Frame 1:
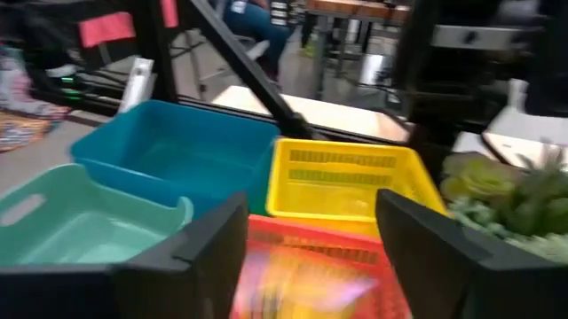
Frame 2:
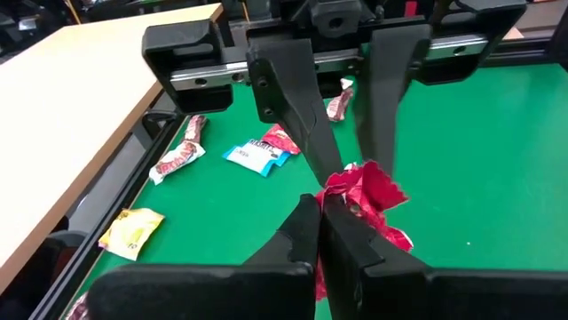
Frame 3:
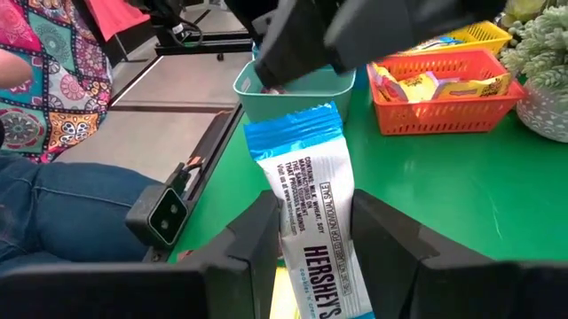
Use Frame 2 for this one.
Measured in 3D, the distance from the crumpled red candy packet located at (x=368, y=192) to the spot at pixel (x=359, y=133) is 49 mm.
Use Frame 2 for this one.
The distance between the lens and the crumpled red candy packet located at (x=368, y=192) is 114 mm.
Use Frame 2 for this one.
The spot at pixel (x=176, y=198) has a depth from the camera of 453 mm.
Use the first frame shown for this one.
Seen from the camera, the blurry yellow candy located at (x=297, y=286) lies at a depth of 217 mm.
